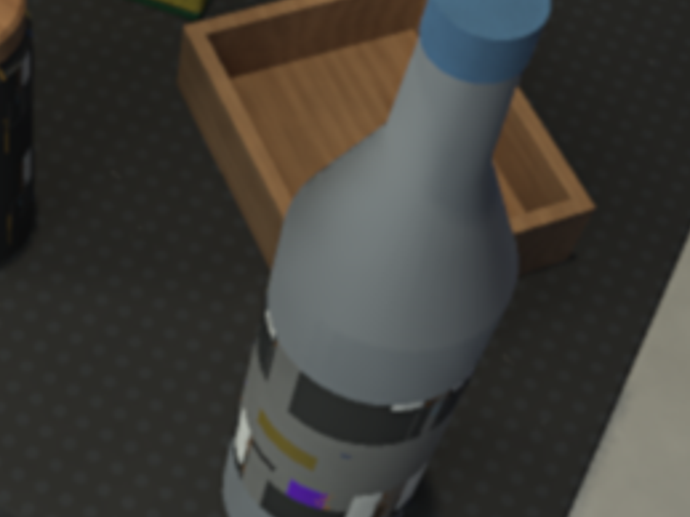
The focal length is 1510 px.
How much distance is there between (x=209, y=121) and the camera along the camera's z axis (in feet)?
2.372

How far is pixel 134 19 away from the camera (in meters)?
0.771

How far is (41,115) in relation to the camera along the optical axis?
728 mm

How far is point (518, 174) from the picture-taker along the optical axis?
2.415 ft

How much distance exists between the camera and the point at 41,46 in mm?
752

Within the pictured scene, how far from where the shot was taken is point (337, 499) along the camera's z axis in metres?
0.560

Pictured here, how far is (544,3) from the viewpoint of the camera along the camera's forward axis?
39.7cm

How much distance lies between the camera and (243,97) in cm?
75.1
